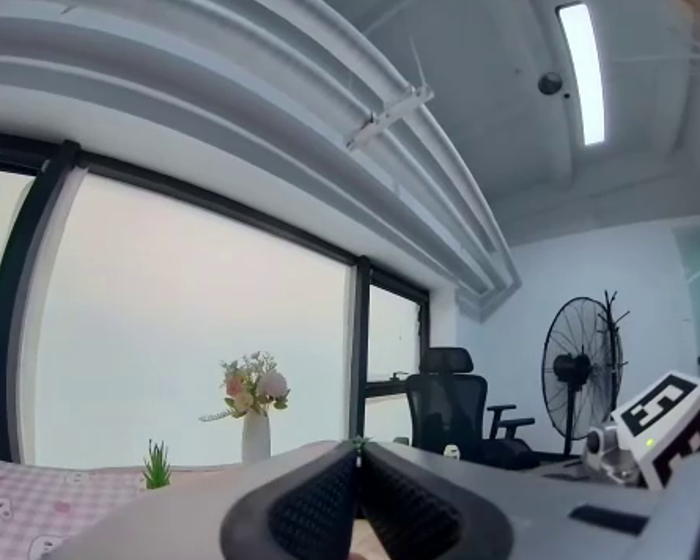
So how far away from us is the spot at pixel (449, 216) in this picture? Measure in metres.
1.502 metres
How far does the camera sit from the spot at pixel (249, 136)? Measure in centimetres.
92.9 centimetres
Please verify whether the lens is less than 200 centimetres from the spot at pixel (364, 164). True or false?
True
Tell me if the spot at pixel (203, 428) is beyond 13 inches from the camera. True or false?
True
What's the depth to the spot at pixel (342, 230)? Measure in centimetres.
136.7 centimetres
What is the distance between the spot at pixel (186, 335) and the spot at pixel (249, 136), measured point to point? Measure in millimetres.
888 millimetres
